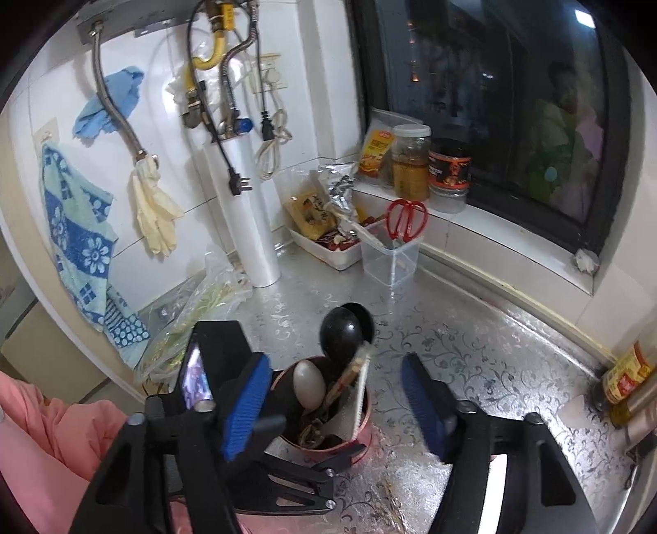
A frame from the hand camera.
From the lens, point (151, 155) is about 291 mm away.
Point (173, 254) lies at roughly 448 mm from the camera.
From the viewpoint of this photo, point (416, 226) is 455 mm away.
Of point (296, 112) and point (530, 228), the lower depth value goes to point (530, 228).
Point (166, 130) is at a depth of 316 mm.
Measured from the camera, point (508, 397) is 277 mm away.
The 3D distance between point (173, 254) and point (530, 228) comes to 708 mm.
